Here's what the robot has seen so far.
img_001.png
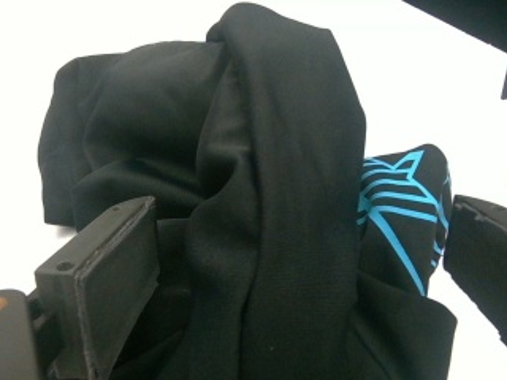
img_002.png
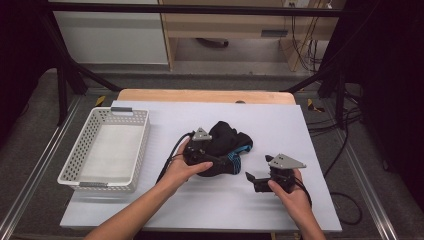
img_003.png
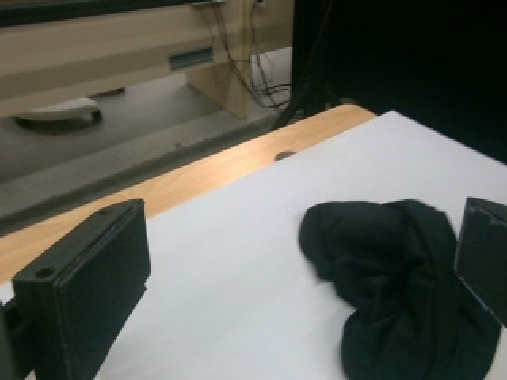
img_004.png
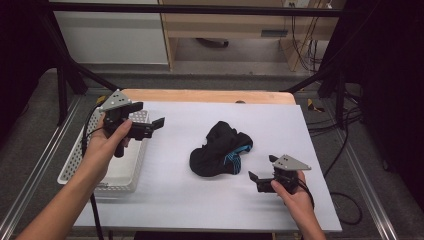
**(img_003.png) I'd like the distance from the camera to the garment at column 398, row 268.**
around 307 millimetres

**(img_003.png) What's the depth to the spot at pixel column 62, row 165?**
around 1578 millimetres

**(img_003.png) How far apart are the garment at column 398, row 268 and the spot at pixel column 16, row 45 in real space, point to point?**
around 1352 millimetres

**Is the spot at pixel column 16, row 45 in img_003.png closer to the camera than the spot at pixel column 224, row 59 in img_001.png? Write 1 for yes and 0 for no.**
0

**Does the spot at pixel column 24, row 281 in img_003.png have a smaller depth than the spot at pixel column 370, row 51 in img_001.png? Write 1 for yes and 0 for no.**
1

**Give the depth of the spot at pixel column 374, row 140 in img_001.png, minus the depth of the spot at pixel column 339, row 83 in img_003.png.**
-1390 millimetres

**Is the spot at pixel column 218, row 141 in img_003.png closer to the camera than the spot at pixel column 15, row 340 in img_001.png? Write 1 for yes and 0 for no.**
0

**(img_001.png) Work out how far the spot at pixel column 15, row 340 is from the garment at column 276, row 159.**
around 53 millimetres

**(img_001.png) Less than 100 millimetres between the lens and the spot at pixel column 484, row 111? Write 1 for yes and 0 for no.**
0

